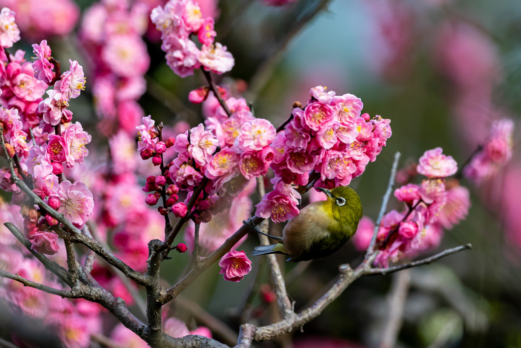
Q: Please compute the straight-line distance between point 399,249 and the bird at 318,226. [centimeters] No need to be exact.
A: About 10 cm
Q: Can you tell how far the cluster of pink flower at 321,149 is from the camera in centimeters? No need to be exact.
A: About 41 cm
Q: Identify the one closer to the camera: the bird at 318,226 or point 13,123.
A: Point 13,123
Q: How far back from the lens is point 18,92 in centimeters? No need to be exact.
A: About 47 cm
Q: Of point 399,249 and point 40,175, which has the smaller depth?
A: Point 40,175
